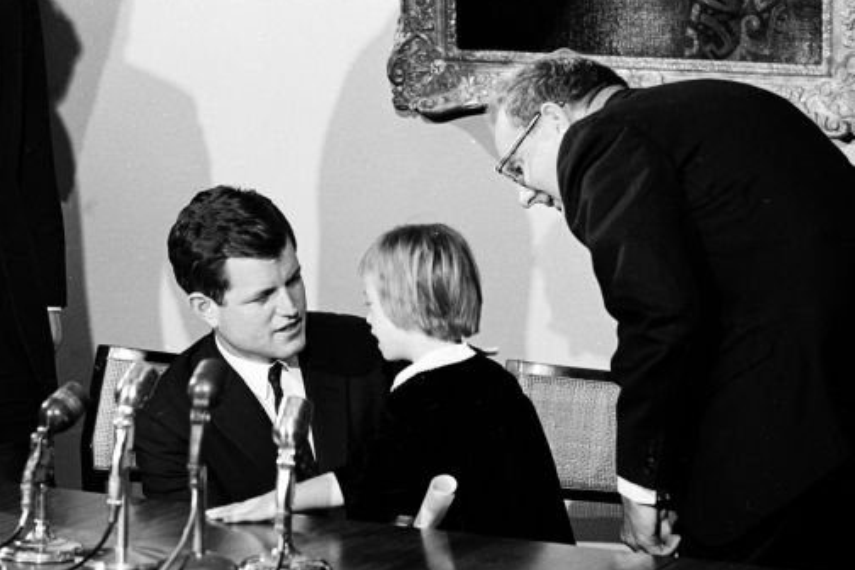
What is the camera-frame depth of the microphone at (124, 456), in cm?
269.3
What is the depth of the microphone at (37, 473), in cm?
276.2
